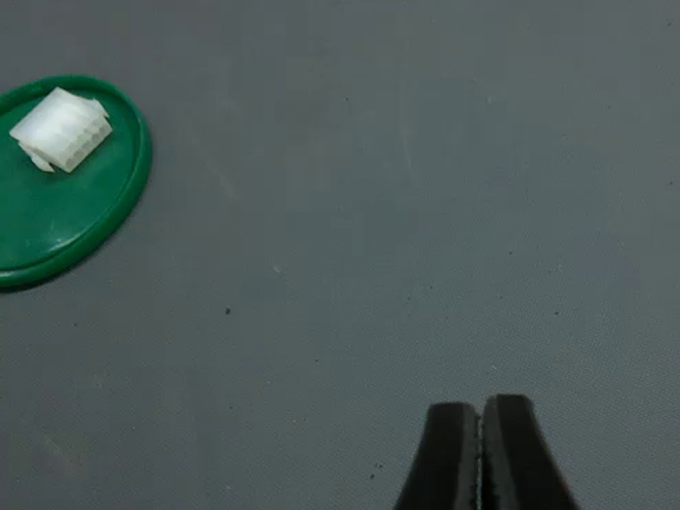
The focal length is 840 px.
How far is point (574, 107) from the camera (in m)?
0.281
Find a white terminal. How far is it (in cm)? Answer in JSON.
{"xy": [61, 129], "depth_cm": 30.1}
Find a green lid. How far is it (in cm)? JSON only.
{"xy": [54, 227], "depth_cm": 29.4}
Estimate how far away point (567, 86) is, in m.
0.286
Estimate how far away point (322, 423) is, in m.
0.243
